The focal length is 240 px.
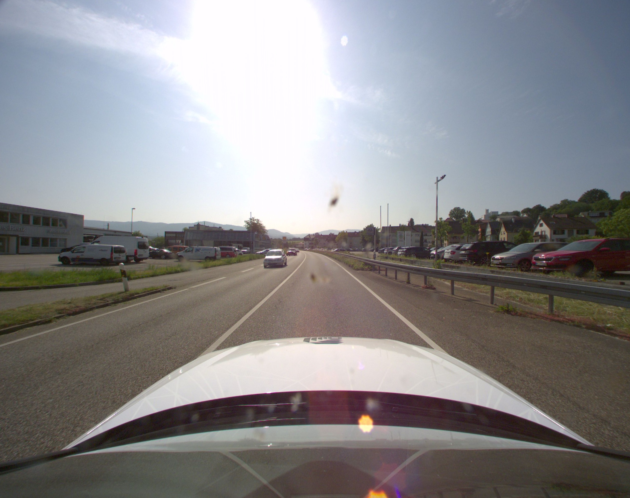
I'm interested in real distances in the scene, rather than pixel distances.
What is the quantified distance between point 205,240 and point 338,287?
70123 mm

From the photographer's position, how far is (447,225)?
75.5 m

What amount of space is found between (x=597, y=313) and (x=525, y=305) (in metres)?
1.33

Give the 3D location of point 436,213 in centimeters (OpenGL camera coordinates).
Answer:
(853, 248, -1714)

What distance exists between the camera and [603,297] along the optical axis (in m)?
4.45

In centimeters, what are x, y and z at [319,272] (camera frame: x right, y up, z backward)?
(-1, -159, -1552)

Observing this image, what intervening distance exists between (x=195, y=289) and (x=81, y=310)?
11.7 feet

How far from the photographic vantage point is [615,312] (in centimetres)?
525

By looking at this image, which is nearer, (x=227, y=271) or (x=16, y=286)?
(x=16, y=286)

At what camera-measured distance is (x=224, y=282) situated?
11.4 meters

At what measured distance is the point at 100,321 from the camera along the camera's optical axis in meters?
5.24

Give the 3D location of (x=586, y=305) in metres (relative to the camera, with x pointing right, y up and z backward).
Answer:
(6.71, -1.42, -5.92)

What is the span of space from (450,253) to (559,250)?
824 cm

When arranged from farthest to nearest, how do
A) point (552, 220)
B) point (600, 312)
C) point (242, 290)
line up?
point (552, 220) > point (242, 290) > point (600, 312)

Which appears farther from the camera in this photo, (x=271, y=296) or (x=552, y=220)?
(x=552, y=220)

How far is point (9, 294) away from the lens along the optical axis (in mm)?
8810

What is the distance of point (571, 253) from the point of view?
930 centimetres

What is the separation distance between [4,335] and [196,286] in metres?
5.92

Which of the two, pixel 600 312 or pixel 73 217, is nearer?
pixel 600 312

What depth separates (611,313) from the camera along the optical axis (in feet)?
16.7

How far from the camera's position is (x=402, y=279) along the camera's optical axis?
11.7 meters

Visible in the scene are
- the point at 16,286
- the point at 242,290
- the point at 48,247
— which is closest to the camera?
the point at 242,290

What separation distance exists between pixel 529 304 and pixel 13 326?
12.1 metres
